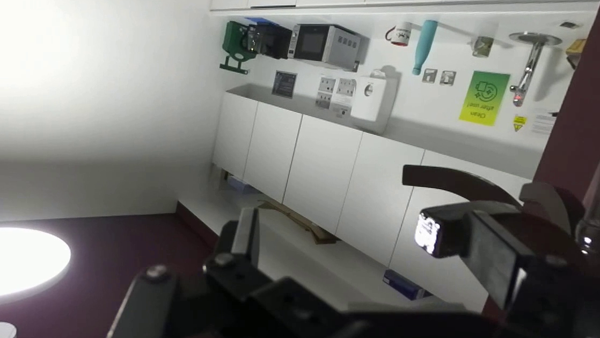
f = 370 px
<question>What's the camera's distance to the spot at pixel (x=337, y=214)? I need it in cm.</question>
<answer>Roughly 251.3 centimetres from the viewpoint.</answer>
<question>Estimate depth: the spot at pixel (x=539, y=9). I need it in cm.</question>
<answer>Roughly 146.3 centimetres from the viewpoint.</answer>
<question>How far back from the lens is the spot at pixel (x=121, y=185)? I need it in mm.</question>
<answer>It's roughly 3242 millimetres from the lens.</answer>
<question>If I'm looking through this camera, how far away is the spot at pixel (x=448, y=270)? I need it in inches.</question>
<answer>Its depth is about 77.2 inches.</answer>
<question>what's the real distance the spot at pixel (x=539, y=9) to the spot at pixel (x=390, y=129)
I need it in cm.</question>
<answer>I'd say 119.4 centimetres.</answer>
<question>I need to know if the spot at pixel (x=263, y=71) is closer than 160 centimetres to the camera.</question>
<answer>no</answer>
